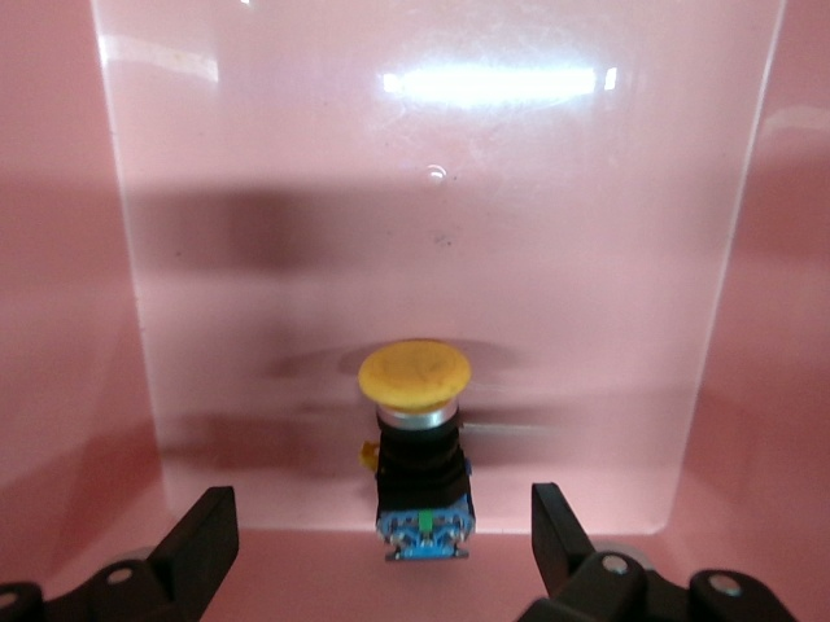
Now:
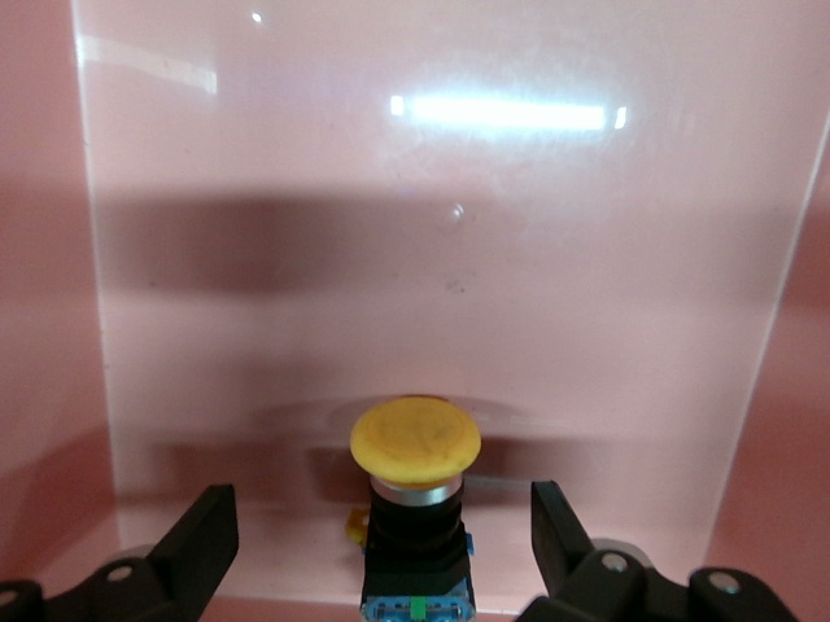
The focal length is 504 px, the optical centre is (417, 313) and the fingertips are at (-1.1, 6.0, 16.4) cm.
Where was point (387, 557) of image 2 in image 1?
[396, 477]
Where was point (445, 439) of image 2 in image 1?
[439, 371]
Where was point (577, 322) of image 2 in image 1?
[552, 268]
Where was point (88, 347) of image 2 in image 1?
[127, 321]
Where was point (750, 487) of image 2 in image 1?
[711, 429]
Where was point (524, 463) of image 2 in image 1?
[513, 409]
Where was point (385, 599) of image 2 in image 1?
[397, 513]
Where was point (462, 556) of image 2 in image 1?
[461, 475]
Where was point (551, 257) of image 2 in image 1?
[525, 209]
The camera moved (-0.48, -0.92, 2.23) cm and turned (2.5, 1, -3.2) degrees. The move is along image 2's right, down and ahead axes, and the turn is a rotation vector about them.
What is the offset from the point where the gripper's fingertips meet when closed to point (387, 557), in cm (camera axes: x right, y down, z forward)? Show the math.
In image 1: (396, 477)
Lens distortion: small
Without the rotation = (396, 477) rotated by (-2.5, -1, 3.2) degrees = (377, 500)
Disparity in y = 500 - 557 = -57 px
Pixels from centre = 500 - 313 = 187 px
Depth = (focal length * move down - pixels from centre * move ahead) / disparity = (504 * (-0.92) - 187 * 2.23) / (-57) = (-463.68 - 417.01) / (-57) = -880.69 / (-57) = 15.5 cm
Right of the camera = (x - centre x) * depth / focal length = (387 - 417) * 15.5 / 504 = -0.9 cm
Down from the camera = (y - centre y) * depth / focal length = (557 - 313) * 15.5 / 504 = 7.5 cm
From the fingertips = (right, down, depth) - fingertips = (-0.9, 7.5, 15.5) - (-1.1, 6.0, 16.4) = (0.2, 1.5, -0.9) cm
Is that point where the fingertips would close? maybe
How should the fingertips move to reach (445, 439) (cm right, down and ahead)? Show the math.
In image 1: (439, 371)
Lens distortion: small
Without the rotation = (439, 371) rotated by (-2.5, -1, 3.2) degrees = (426, 394)
Disparity in y = 394 - 439 = -45 px
Pixels from centre = 394 - 313 = 81 px
Depth = (focal length * move down - pixels from centre * move ahead) / disparity = (504 * (-0.92) - 81 * 2.23) / (-45) = (-463.68 - 180.63) / (-45) = -644.31 / (-45) = 14.3 cm
Right of the camera = (x - centre x) * depth / focal length = (445 - 417) * 14.3 / 504 = 0.8 cm
Down from the camera = (y - centre y) * depth / focal length = (439 - 313) * 14.3 / 504 = 3.6 cm
From the fingertips = (right, down, depth) - fingertips = (0.8, 3.6, 14.3) - (-1.1, 6.0, 16.4) = (1.9, -2.4, -2.1) cm
Is that point where the fingertips would close? no
